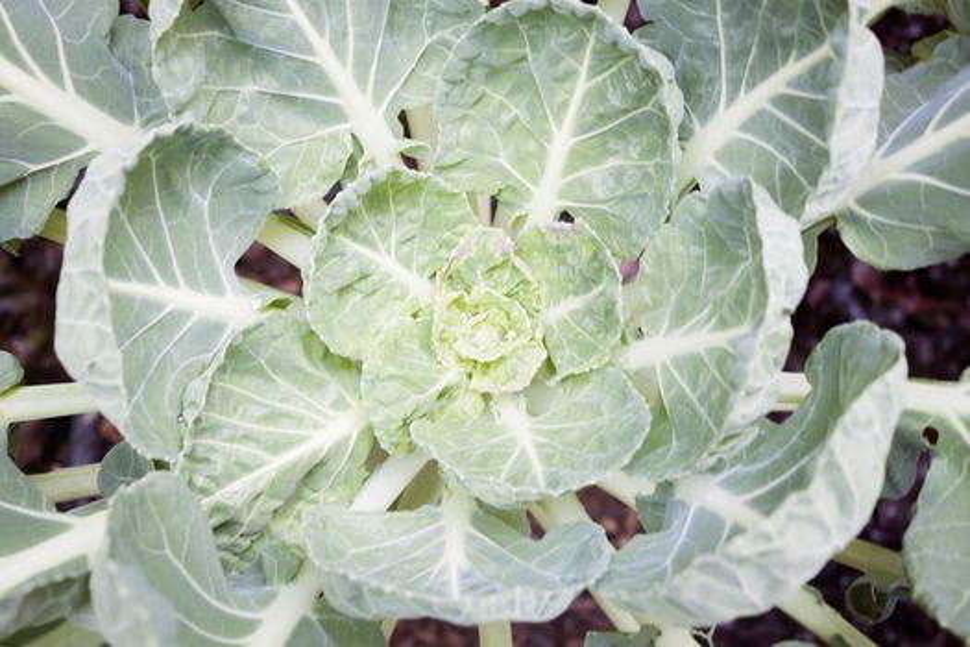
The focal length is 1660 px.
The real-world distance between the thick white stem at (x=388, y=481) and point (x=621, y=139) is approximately 7.9 inches.
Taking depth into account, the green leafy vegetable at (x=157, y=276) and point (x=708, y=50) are 11.3 inches apart.
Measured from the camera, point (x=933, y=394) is 30.9 inches away.
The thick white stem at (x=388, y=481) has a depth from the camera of 31.9 inches.
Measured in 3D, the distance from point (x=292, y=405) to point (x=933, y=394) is 11.9 inches.
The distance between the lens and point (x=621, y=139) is 31.2 inches.
